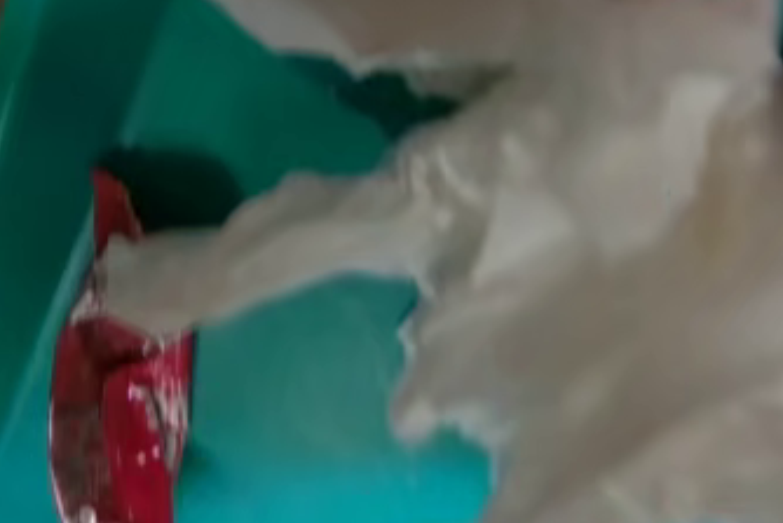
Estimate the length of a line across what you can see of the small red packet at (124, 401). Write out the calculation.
Actual span ~ 2.5 cm
Edges: (53, 394), (188, 408)
Apparent span = sqrt((188 - 53)**2 + (408 - 394)**2) = 136 px
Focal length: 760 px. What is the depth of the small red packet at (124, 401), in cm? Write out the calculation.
Depth = focal length * actual span / apparent span = 760 * 2.5 / 136 = 14.0 cm
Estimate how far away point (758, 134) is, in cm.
6.9
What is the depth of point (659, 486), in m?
0.083
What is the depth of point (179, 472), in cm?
15.1
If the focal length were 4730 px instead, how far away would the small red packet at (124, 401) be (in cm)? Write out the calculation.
Depth = focal length * actual span / apparent span = 4730 * 2.5 / 136 = 86.9 cm
